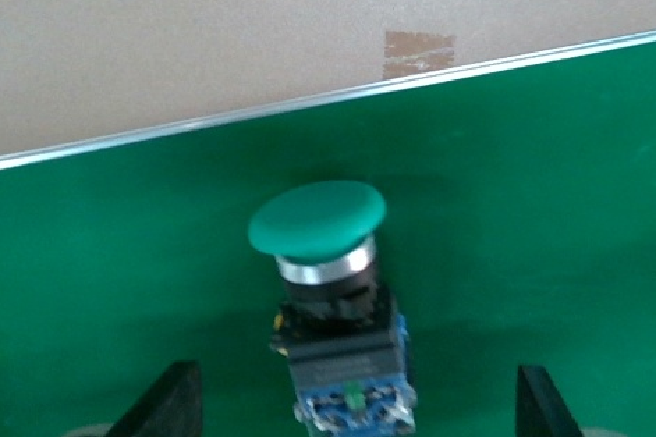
**Give me the in-plane correction for aiming the gripper at the green-capped button near (314, 223).**
left by 1.4 cm and up by 4.9 cm

**Should the gripper go up or down in the onboard camera view so it's aimed squarely at the green tray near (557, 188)?**
up

**How deep is the green tray relative to the fingertips, in the gripper's pointing direction?**
roughly 1.2 cm

**Does the green tray appear on the left or right relative to the tool tip?**
right

